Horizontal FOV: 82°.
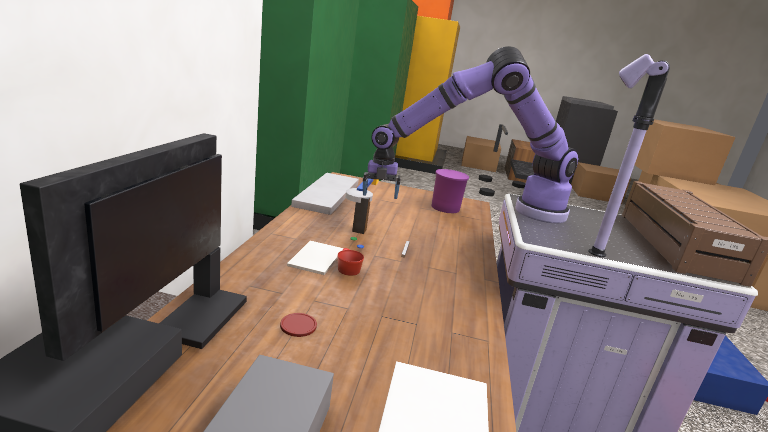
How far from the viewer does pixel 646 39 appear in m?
6.73

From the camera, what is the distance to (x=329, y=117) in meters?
3.68

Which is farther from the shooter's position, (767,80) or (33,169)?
(767,80)

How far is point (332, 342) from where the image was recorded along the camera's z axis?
1122mm

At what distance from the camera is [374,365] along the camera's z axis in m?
1.06

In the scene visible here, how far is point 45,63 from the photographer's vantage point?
1080 millimetres

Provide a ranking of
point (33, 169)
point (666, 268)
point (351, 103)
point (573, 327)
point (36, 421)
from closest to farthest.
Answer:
point (36, 421)
point (33, 169)
point (666, 268)
point (573, 327)
point (351, 103)

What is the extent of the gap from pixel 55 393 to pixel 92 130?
2.548 feet

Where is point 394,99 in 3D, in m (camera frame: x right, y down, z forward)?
(0.116, -1.291, 4.934)

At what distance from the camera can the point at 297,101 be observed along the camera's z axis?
3.07m

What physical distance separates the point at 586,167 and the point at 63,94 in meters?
5.90

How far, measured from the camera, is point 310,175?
11.434ft

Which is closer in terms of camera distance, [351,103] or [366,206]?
[366,206]

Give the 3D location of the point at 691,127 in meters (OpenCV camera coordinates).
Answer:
(2.944, -0.847, 4.262)

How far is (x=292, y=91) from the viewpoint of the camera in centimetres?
305.7

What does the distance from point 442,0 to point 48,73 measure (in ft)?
17.09

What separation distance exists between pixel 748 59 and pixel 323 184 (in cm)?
749.2

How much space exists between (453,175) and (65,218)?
66.71 inches

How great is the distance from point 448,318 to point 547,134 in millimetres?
673

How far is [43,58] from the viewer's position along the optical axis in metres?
1.07

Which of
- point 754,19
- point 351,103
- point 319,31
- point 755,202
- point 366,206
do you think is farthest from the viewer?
point 754,19

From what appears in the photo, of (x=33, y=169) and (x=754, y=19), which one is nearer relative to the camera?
(x=33, y=169)

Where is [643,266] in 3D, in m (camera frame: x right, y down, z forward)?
(0.776, 0.151, 1.332)
